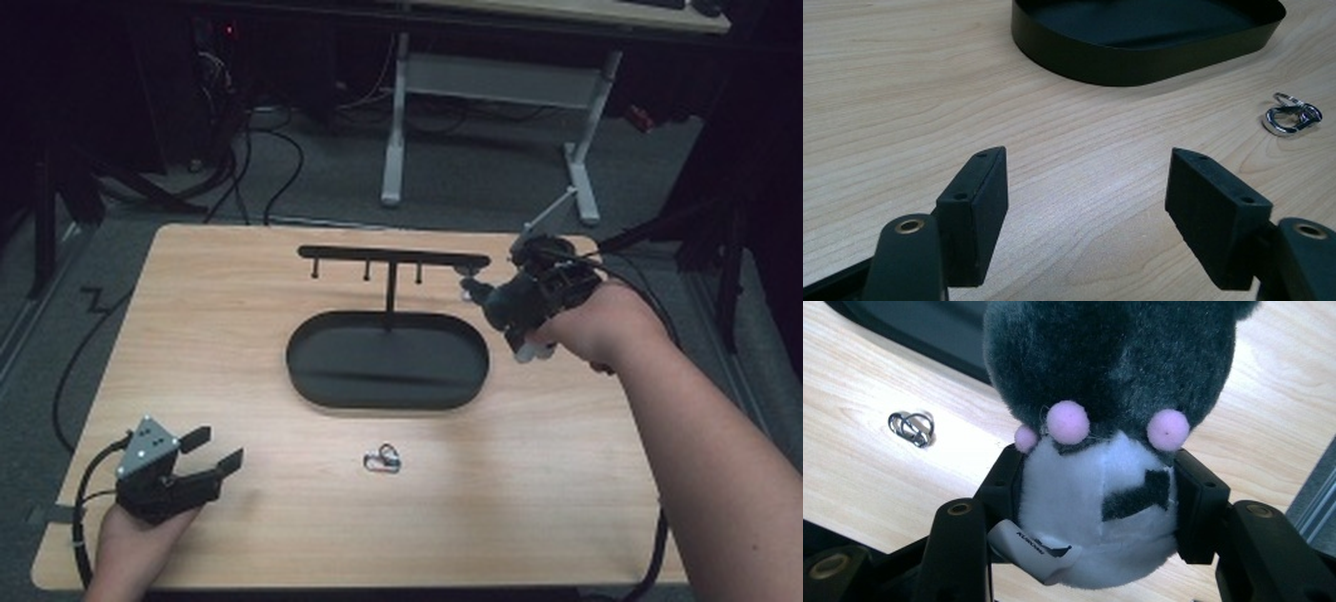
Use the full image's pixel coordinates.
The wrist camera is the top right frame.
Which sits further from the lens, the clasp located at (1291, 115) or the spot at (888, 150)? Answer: clasp located at (1291, 115)
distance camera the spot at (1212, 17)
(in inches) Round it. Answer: 14
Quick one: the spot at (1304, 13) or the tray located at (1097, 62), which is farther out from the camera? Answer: spot at (1304, 13)
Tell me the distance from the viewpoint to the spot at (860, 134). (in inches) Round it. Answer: 6
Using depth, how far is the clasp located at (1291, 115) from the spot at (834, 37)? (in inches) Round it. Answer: 14
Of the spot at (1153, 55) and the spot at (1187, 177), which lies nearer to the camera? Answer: spot at (1187, 177)
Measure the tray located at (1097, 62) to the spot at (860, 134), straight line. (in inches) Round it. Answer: 6
